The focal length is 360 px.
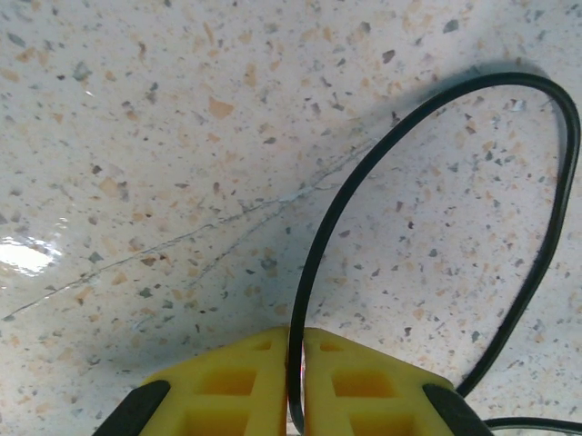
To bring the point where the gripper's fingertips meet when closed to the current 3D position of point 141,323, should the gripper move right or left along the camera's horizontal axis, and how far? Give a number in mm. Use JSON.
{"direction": "left", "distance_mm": 38}

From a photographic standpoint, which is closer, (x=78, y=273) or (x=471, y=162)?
(x=78, y=273)

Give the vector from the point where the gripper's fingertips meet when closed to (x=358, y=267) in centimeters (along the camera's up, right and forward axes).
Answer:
(2.0, 1.8, 0.6)

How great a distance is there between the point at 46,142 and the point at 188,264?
0.039m

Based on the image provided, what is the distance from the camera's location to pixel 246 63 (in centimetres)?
7.7

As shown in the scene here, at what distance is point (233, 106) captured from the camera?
0.079 meters

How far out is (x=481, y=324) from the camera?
0.118 meters

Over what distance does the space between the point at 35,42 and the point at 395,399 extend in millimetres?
92

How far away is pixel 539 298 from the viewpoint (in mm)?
123

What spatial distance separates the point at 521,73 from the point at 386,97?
0.040m

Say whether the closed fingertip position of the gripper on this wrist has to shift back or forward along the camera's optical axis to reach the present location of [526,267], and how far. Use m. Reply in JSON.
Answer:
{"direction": "forward", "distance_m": 0.024}

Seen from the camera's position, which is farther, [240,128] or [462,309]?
[462,309]

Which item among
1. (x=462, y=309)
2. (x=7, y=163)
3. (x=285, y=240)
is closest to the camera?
(x=7, y=163)

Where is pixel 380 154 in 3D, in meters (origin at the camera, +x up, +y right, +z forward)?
(0.016, 0.022, 0.088)

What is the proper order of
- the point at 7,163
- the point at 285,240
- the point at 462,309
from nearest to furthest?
the point at 7,163 → the point at 285,240 → the point at 462,309

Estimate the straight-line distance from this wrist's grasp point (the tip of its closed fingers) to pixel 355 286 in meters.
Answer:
0.024

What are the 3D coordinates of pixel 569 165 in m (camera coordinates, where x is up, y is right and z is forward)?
(0.016, 0.087, 0.109)

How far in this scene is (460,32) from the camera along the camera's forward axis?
8.9cm

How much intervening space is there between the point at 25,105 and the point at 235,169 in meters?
0.043

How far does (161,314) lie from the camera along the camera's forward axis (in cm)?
8.7

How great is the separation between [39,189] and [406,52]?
8.9cm

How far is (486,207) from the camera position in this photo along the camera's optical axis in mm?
106

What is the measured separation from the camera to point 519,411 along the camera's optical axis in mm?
136

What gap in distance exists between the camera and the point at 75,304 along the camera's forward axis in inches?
3.19

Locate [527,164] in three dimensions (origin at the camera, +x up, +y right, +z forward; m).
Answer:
(0.016, 0.072, 0.106)

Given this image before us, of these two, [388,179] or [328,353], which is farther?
[388,179]

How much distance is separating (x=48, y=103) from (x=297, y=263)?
66 mm
